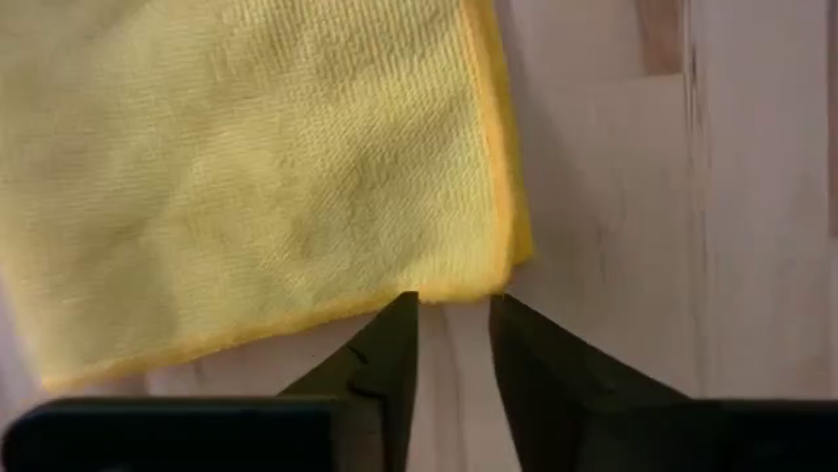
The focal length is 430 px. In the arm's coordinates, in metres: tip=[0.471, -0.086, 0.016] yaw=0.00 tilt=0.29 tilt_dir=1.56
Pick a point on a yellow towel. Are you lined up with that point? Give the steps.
Yellow towel: pixel (257, 144)
Going straight down, the gripper lands at: (457, 304)
Offset right in the picture ~ -0.056 m
Offset up in the picture ~ 0.045 m
Picture right, in the arm's axes = (cos(yaw), sin(yaw)) = (cos(0.00), sin(0.00)) = (1.000, 0.000)
Picture up, in the arm's axes = (-sin(yaw), cos(yaw)) = (0.000, 1.000)
Move = offset right * picture right + offset up * picture up = -0.056 * (1.000, 0.000) + 0.045 * (0.000, 1.000) = (-0.056, 0.045) m
New position = tip + move = (0.471, -0.086) + (-0.056, 0.045) = (0.415, -0.041) m
Distance to move = sqrt((-0.056)**2 + 0.045**2) = 0.072 m
Lined up (within 0.02 m)? 0.072 >= 0.02, so no
